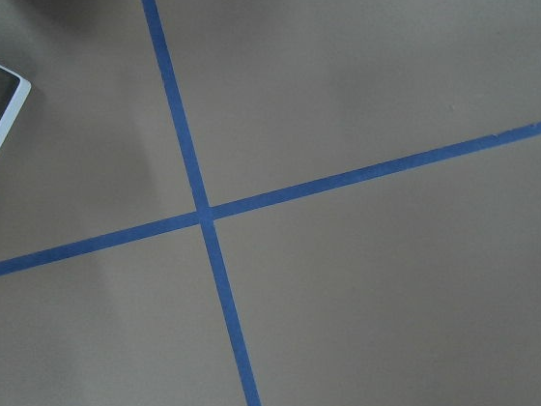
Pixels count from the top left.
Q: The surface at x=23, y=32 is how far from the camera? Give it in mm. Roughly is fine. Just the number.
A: 329
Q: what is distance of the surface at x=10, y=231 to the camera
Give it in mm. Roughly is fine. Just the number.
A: 326
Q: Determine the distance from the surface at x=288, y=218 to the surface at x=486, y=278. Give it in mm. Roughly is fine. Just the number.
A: 160
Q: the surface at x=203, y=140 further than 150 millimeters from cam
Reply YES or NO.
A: YES
